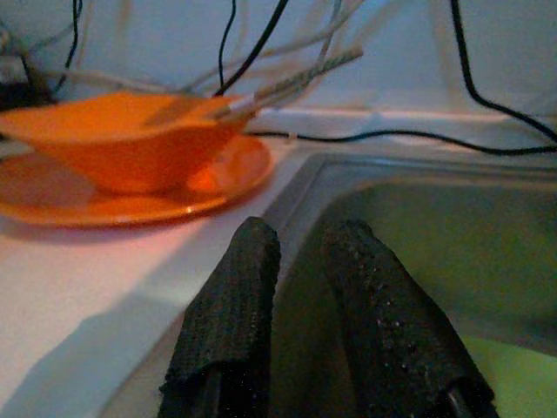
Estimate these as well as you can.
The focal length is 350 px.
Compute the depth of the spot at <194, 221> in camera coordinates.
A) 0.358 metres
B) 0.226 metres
B

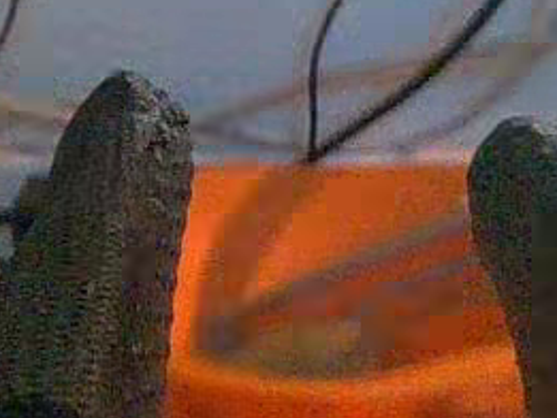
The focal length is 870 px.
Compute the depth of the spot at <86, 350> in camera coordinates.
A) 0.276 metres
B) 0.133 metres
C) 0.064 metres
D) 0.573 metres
C

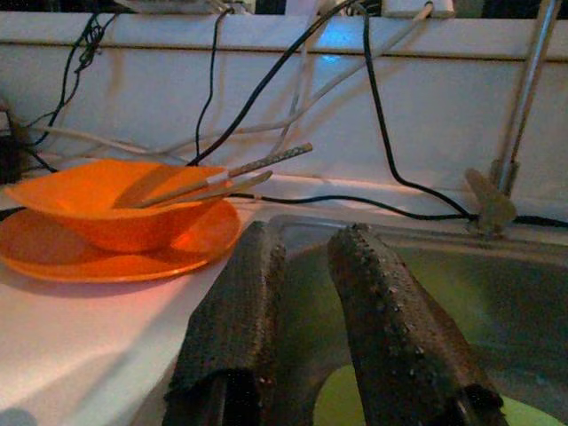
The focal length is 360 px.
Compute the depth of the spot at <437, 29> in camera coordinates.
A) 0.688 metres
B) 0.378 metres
B

